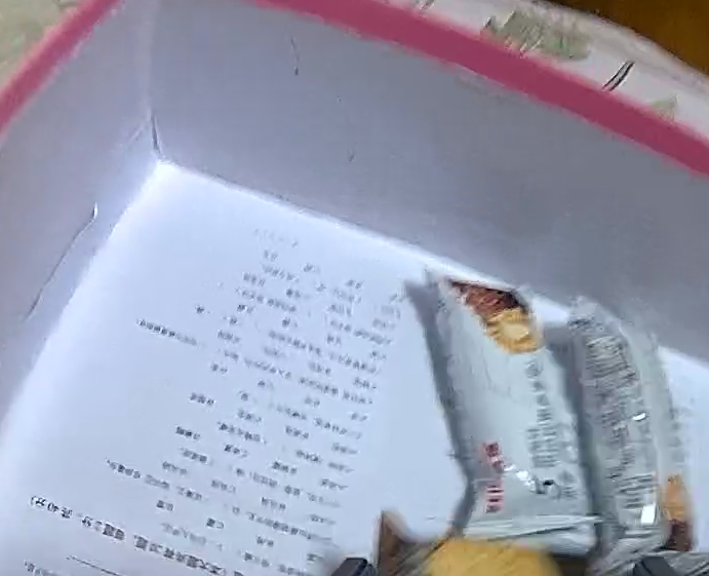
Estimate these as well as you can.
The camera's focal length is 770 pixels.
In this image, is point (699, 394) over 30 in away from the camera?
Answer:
no
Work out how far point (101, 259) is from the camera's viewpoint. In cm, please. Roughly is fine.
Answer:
approximately 28 cm
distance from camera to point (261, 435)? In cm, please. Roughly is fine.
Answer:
approximately 26 cm
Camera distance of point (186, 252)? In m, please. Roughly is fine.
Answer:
approximately 0.29 m
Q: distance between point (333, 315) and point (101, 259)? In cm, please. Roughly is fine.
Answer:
approximately 9 cm
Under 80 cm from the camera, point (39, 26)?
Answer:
yes
